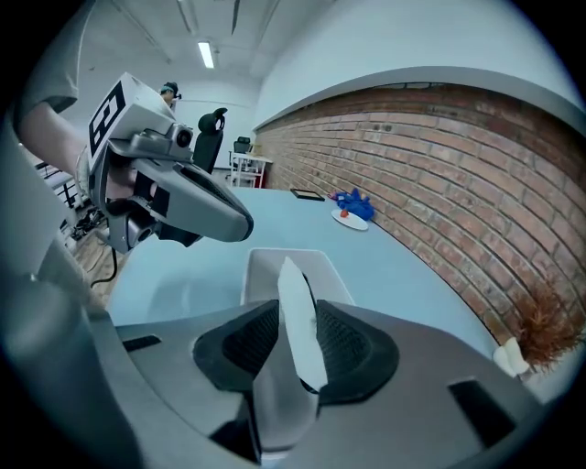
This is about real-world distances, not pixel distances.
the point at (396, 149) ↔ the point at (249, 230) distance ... 0.696 m
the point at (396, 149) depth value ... 0.464 m
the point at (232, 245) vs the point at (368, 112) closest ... the point at (232, 245)
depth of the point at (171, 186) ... 0.071 m
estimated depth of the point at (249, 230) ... 0.109 m
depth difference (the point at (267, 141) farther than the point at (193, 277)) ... 2.128 m
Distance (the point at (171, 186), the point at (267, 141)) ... 2.862 m
